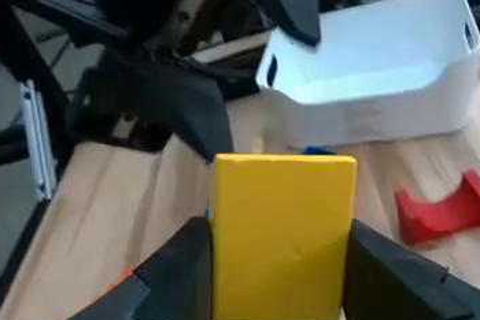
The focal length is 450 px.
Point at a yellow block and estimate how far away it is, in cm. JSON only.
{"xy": [280, 203], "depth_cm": 9.1}
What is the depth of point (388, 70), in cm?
49.7
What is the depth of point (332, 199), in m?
0.091
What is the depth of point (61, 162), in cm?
58.9
